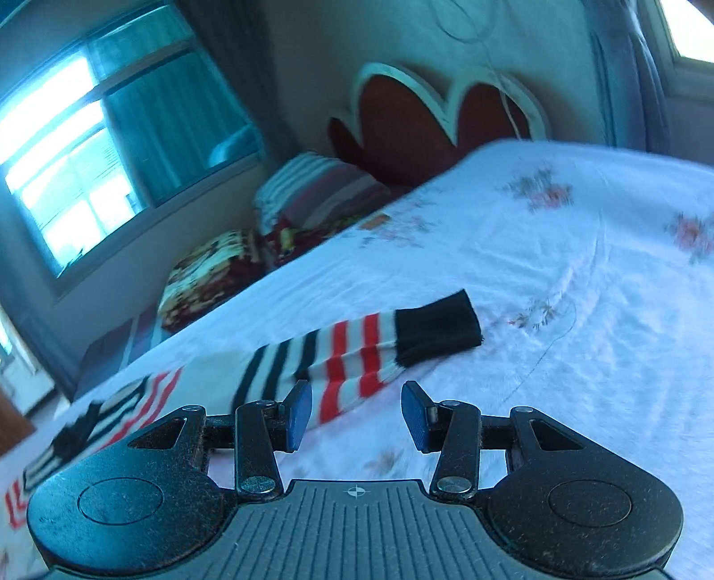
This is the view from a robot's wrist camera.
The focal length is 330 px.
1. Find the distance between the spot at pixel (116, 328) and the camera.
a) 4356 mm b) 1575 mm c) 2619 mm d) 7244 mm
b)
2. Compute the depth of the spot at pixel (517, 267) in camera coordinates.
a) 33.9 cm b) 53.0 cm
a)
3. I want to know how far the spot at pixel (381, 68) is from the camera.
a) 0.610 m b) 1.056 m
b)
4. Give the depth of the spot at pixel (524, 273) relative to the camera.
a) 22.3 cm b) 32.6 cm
b)
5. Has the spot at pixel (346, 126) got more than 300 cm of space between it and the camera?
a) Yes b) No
b)
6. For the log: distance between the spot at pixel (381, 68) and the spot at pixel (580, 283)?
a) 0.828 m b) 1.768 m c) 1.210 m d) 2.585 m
c)
